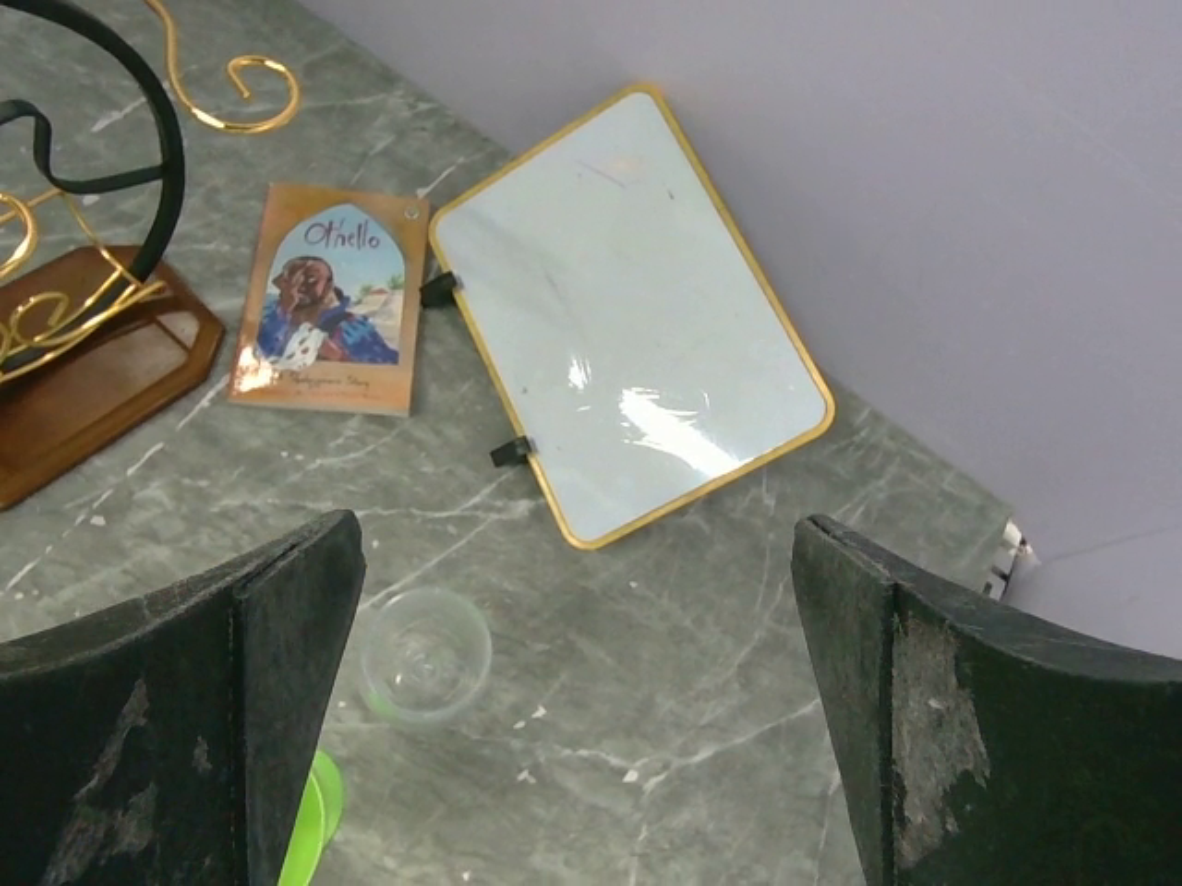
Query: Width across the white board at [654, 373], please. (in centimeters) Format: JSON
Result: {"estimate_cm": 20.9}
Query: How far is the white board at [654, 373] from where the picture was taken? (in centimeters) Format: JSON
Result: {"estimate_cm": 52.1}
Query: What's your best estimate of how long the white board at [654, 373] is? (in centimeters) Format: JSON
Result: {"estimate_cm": 29.7}
